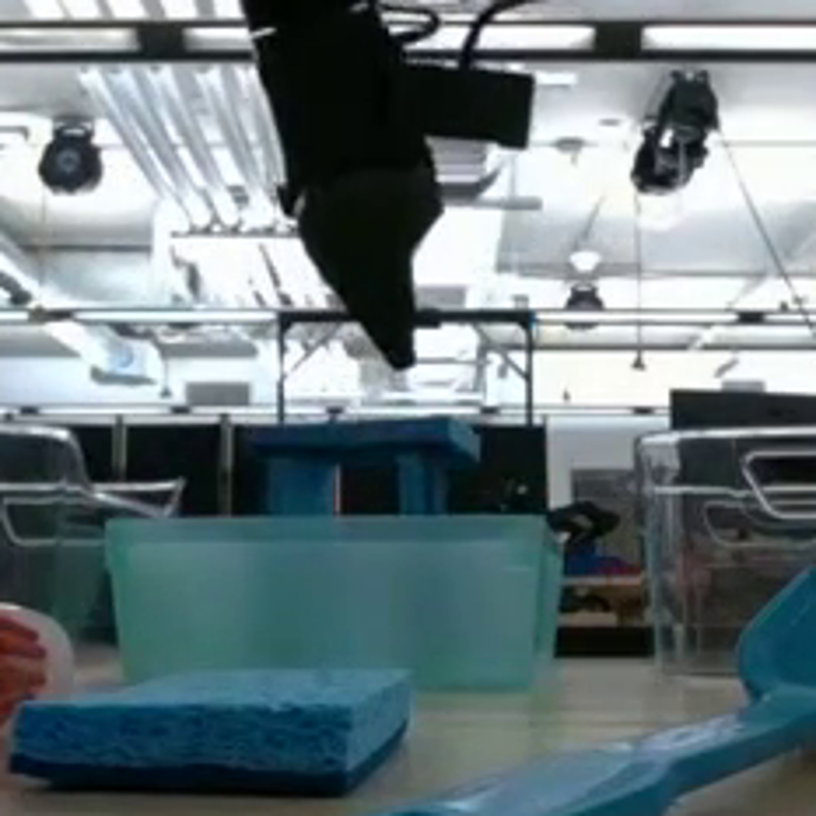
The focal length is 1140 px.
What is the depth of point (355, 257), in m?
0.50
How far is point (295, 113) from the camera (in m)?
0.47
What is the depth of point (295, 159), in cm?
48.0
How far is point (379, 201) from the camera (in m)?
0.42
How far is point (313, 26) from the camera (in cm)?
45.9
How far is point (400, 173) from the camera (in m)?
0.42
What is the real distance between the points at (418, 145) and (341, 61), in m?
0.05
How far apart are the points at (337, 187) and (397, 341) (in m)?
0.11
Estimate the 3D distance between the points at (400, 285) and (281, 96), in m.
0.09
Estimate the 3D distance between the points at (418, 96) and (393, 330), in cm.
10.2
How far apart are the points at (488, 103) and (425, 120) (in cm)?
2.7
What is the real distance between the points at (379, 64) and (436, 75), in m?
0.02
